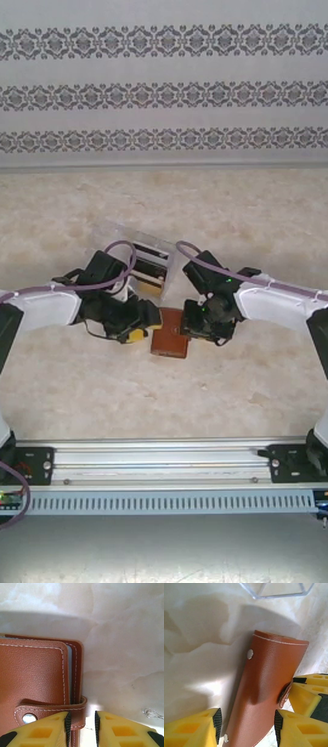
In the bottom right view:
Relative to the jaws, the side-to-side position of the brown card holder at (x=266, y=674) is 12 millimetres to the right.
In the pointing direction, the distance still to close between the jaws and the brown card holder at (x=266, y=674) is 8 millimetres.
